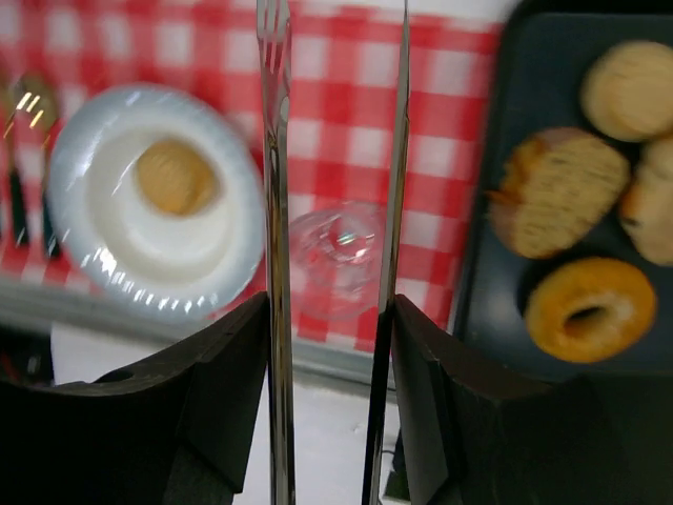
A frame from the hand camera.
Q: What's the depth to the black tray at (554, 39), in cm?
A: 30.6
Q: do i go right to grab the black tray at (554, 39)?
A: Yes.
